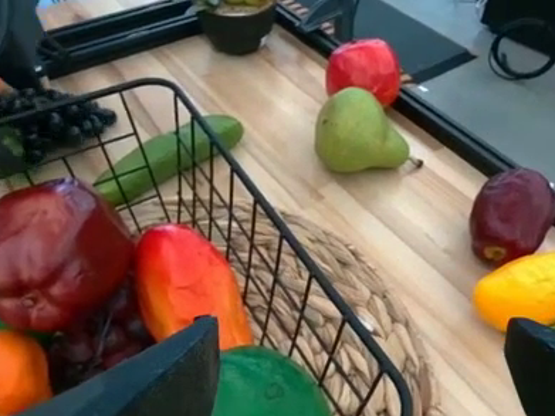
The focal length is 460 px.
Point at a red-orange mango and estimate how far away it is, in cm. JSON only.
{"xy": [190, 287], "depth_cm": 26.8}
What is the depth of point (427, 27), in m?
2.338
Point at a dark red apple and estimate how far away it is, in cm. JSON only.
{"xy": [51, 253], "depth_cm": 23.4}
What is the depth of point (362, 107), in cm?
42.1
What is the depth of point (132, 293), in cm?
28.8
